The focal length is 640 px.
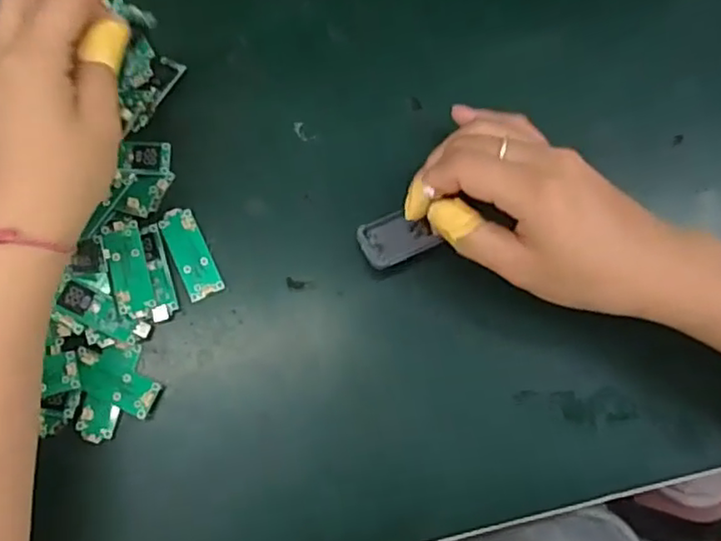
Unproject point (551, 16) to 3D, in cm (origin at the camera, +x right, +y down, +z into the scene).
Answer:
(11.6, -15.6, 39.3)

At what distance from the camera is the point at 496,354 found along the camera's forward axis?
33.6 centimetres

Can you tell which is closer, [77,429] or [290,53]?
[77,429]

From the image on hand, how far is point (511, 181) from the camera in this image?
0.927ft

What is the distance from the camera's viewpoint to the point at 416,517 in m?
0.318

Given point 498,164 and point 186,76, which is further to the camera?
point 186,76

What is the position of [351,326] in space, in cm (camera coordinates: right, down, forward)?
(-0.5, 2.9, 33.8)

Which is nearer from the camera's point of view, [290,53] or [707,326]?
[707,326]

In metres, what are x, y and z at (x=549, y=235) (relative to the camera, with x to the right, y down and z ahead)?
(0.082, -0.016, 0.288)

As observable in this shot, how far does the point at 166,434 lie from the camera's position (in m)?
0.317

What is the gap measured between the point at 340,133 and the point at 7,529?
25.0cm

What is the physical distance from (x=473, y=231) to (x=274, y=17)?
184 millimetres

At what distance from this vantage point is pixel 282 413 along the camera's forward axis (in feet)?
1.065

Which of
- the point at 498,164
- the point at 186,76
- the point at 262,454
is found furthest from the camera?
the point at 186,76

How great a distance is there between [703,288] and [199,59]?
0.930 ft

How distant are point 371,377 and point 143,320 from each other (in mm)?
121

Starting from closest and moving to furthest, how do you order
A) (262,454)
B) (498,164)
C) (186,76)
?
(498,164), (262,454), (186,76)

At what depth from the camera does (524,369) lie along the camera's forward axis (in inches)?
13.18

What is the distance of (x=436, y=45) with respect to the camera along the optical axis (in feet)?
1.254

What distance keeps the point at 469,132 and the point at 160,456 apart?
0.715 feet

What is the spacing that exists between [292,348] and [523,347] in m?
0.117

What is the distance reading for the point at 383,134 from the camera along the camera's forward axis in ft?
1.184

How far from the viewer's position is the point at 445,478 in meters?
0.323
